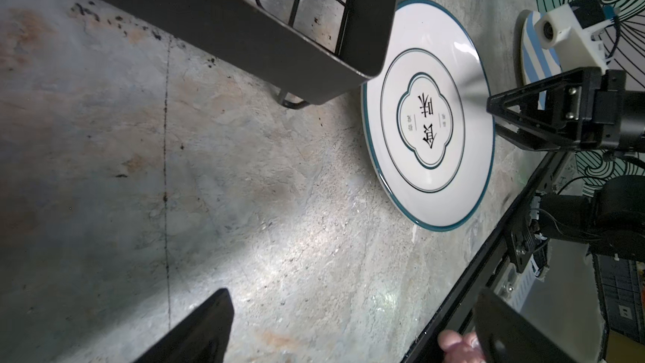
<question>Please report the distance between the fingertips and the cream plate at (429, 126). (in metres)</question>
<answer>0.197</answer>
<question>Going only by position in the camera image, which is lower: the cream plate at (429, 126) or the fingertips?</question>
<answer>the fingertips</answer>
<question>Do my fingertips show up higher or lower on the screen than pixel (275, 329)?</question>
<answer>higher</answer>
